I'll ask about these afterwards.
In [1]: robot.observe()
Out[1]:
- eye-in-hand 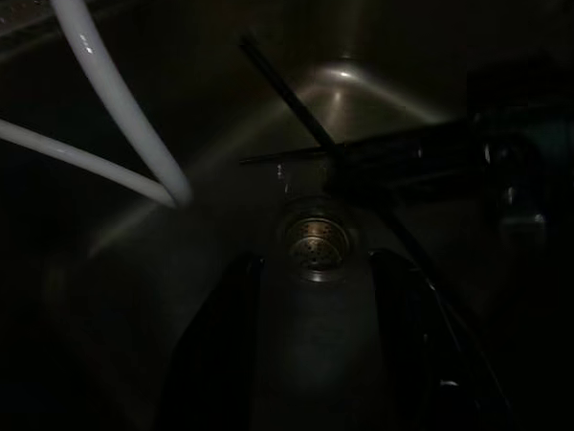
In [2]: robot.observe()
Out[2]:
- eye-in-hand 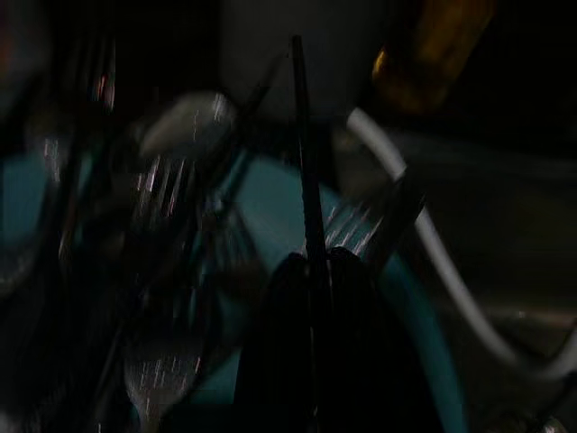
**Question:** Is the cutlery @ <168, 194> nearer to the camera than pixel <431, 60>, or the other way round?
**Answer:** the cutlery @ <168, 194>

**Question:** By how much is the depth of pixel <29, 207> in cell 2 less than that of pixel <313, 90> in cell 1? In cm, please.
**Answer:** 34.0 cm

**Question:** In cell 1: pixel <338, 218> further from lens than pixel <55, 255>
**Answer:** yes

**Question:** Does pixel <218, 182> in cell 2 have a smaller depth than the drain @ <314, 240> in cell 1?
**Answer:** yes

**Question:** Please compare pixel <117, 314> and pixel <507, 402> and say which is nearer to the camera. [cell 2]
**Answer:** pixel <117, 314>

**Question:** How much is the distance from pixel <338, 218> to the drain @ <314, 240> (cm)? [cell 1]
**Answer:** approximately 3.8 cm

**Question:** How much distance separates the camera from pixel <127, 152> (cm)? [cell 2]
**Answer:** approximately 16.5 cm

